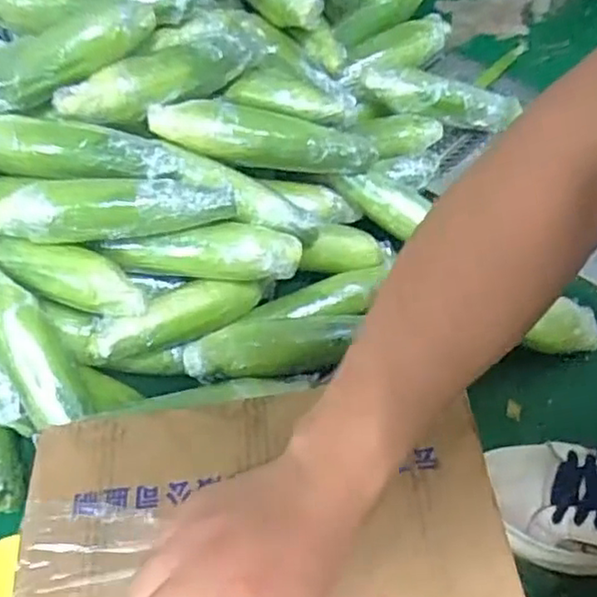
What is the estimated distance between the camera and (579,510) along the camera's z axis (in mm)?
518

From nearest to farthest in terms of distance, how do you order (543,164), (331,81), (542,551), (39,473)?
(543,164) → (39,473) → (542,551) → (331,81)

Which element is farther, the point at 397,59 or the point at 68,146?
the point at 397,59

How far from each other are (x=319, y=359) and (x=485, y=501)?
0.993 ft

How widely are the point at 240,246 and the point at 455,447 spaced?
0.332 m

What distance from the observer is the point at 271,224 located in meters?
0.685

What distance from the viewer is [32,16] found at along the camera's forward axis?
0.712 metres

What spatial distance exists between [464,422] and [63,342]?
1.354ft

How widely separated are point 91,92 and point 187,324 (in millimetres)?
248

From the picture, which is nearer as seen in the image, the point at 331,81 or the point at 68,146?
the point at 68,146

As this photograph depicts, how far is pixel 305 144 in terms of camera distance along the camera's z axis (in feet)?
2.362

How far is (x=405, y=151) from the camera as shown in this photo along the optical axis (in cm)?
87.2

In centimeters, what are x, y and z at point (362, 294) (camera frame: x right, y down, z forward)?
(7.0, -0.4, 71.8)

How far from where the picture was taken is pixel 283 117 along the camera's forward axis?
2.410 feet

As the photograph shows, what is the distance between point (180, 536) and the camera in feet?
1.111

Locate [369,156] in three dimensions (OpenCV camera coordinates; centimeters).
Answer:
(7.9, -15.7, 74.3)

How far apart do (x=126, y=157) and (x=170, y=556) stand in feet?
1.387

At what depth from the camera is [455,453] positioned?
16.46 inches

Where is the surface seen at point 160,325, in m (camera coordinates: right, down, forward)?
(-0.134, 0.026, 0.647)

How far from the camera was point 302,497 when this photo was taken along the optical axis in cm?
34.7

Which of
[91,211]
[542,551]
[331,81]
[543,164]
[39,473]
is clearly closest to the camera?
[543,164]

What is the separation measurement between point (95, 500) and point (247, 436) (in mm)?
104

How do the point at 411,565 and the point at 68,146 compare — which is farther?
the point at 68,146
